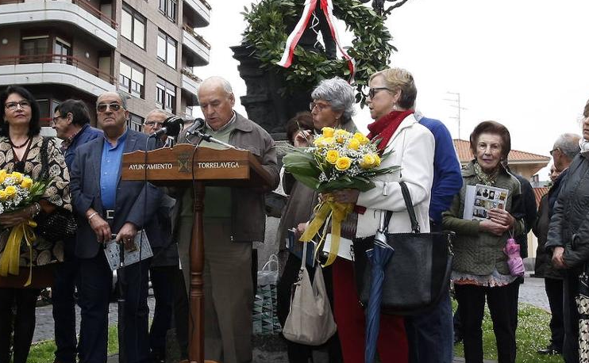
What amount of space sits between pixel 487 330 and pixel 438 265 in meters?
5.91

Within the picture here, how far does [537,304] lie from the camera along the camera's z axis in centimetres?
1739

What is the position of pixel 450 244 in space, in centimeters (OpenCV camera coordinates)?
(102, 41, 498)

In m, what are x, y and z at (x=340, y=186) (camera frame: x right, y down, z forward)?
(0.25, 0.03, 4.05)

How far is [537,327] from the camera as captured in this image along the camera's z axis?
10212 millimetres

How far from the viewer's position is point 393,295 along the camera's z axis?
13.5 ft

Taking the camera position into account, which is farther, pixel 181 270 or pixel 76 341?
pixel 76 341

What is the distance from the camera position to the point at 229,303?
4889 millimetres

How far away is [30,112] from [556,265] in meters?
3.70

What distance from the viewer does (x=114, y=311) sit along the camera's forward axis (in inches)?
521

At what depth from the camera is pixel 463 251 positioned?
17.1ft

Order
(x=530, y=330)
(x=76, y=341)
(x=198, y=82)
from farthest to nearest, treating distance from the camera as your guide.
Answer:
(x=198, y=82), (x=530, y=330), (x=76, y=341)

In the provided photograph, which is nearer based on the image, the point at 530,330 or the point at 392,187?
the point at 392,187

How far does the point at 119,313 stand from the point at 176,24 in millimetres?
42674

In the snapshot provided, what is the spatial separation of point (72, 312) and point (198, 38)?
45181 mm

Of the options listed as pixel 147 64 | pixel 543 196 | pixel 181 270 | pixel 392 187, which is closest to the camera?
pixel 392 187

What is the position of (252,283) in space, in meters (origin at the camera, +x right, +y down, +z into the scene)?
(-0.28, 0.68, 5.03)

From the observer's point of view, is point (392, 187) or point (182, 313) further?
point (182, 313)

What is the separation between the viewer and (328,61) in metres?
8.03

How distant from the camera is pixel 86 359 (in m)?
5.31

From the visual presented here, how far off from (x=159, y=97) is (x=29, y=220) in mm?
39215

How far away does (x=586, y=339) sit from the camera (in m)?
4.85

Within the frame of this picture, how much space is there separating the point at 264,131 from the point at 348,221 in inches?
41.7
